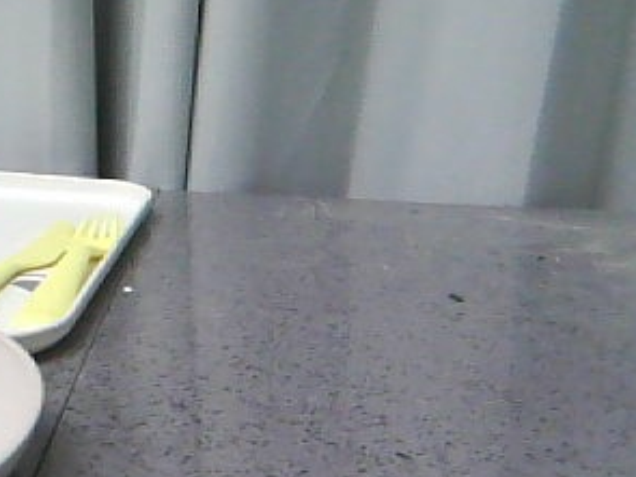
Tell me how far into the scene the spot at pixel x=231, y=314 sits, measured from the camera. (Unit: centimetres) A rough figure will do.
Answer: 50 centimetres
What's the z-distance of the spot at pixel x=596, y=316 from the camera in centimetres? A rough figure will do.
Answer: 53 centimetres
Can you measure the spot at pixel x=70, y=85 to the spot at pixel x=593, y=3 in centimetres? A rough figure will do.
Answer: 35 centimetres
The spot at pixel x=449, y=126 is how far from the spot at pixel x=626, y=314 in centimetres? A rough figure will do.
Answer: 24 centimetres
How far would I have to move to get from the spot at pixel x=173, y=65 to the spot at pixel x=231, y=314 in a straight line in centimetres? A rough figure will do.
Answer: 27 centimetres
